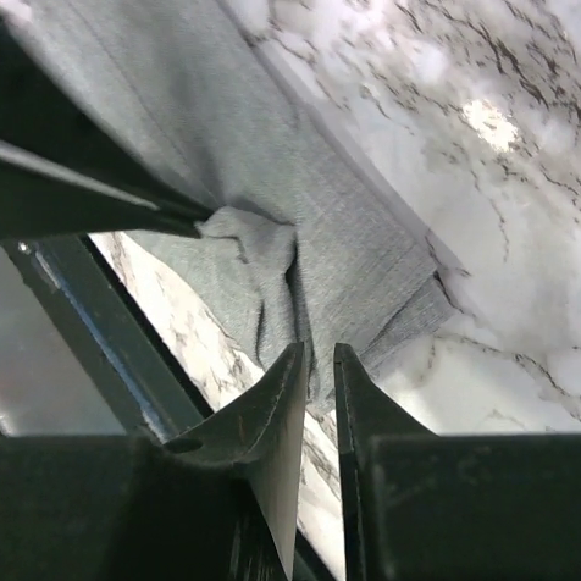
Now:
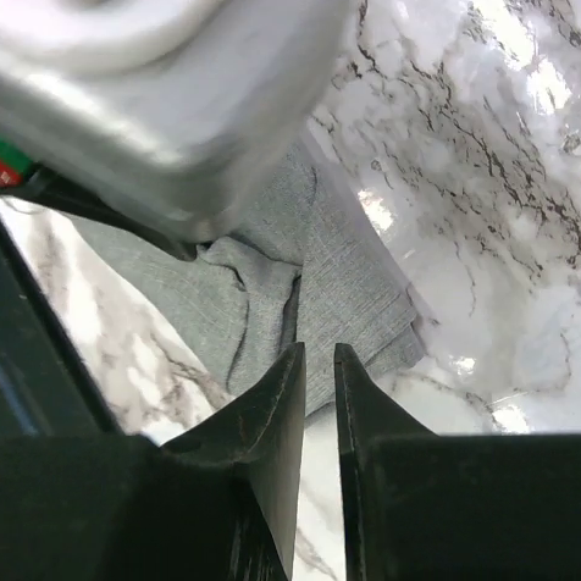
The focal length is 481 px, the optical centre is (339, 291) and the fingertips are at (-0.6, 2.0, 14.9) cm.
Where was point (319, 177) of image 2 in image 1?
[300, 122]
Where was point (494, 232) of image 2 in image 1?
[518, 149]
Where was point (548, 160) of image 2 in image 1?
[576, 32]
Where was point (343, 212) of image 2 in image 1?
[333, 158]
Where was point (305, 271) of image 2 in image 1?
[298, 234]
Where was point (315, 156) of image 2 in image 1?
[303, 97]
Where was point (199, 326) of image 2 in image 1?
[221, 304]
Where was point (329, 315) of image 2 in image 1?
[332, 280]
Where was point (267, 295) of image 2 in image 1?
[267, 266]
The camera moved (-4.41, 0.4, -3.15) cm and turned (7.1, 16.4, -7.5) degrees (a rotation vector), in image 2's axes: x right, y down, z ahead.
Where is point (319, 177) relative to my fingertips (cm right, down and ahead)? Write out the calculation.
Same point in image 1: (300, 122)
Lens distortion: small
With the camera's turn undone = (300, 122) rotated by (-7.1, -16.4, 7.5) degrees = (178, 166)
Parallax in x = 178 - 319 = -141 px
Pixels from centre = 178 - 339 = -161 px
Depth = (focal length · move right - pixels from centre · move ahead) / parallax = (481 · (-4.41) - (-161) · (-3.15)) / (-141) = (-2121.21 - 507.15) / (-141) = -2628.36 / (-141) = 18.6 cm
Right of the camera = (x - centre x) · depth / focal length = (319 - 339) · 18.6 / 481 = -0.8 cm
Down from the camera = (y - centre y) · depth / focal length = (177 - 291) · 18.6 / 481 = -4.4 cm
From the fingertips = (right, down, depth) - fingertips = (-0.8, -4.4, 18.6) - (-0.6, 2.0, 14.9) = (-0.2, -6.4, 3.7) cm
Between the fingers? no
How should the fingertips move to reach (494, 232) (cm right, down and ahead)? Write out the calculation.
Same point in image 1: (518, 149)
Lens distortion: small
With the camera's turn undone = (518, 149) rotated by (-7.1, -16.4, 7.5) degrees = (382, 233)
Parallax in x = 382 - 494 = -112 px
Pixels from centre = 382 - 339 = 43 px
Depth = (focal length · move right - pixels from centre · move ahead) / parallax = (481 · (-4.41) - 43 · (-3.15)) / (-112) = (-2121.21 - (-135.45)) / (-112) = -1985.76 / (-112) = 17.7 cm
Right of the camera = (x - centre x) · depth / focal length = (494 - 339) · 17.7 / 481 = 5.7 cm
Down from the camera = (y - centre y) · depth / focal length = (232 - 291) · 17.7 / 481 = -2.2 cm
From the fingertips = (right, down, depth) - fingertips = (5.7, -2.2, 17.7) - (-0.6, 2.0, 14.9) = (6.3, -4.2, 2.8) cm
Between the fingers? no
